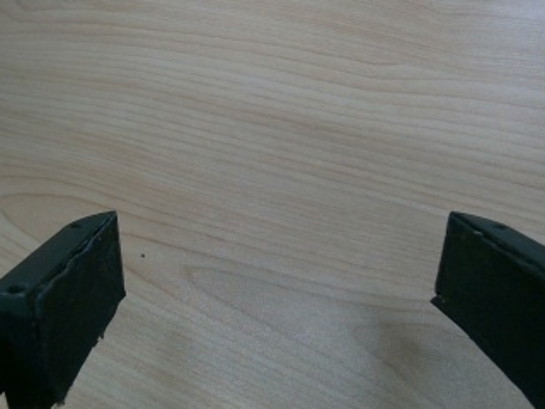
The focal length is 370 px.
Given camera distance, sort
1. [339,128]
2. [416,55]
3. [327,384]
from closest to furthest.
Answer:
[327,384] < [339,128] < [416,55]

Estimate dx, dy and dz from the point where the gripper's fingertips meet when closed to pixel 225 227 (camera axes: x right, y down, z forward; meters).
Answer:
(-0.018, 0.002, 0.024)

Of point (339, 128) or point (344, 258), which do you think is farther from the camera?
point (339, 128)

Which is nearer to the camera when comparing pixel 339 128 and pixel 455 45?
pixel 339 128

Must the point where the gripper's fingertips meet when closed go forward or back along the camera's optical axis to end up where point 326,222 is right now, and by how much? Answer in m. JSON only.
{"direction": "forward", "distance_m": 0.025}

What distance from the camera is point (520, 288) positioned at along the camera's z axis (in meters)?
0.071

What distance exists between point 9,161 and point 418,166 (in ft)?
0.568

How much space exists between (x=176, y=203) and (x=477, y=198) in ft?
0.373

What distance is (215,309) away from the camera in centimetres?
12.1

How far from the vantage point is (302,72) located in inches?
7.07

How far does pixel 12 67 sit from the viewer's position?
18.7 cm

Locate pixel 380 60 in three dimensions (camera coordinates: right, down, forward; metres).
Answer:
(0.052, -0.070, 0.183)

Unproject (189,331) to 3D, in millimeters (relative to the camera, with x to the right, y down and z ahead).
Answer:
(-27, 41, 118)

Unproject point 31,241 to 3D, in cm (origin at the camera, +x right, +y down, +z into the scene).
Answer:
(-9.2, 1.4, 13.4)

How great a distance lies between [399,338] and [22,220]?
14.4cm

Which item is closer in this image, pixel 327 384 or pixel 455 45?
pixel 327 384

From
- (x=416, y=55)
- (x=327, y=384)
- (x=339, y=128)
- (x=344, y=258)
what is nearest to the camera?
(x=327, y=384)

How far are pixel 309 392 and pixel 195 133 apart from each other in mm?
110

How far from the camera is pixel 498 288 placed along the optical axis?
0.076 m

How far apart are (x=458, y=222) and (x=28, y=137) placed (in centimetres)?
17.4

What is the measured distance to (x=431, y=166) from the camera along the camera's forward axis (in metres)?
0.150

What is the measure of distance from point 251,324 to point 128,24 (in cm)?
18.0

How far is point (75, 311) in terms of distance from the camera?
0.225 feet

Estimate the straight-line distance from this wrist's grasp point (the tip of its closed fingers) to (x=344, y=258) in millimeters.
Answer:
32

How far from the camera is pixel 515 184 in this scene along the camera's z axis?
145 millimetres

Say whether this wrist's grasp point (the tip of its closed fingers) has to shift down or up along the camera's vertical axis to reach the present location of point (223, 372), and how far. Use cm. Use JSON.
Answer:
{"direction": "down", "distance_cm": 4.5}

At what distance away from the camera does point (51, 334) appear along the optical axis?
0.061 meters
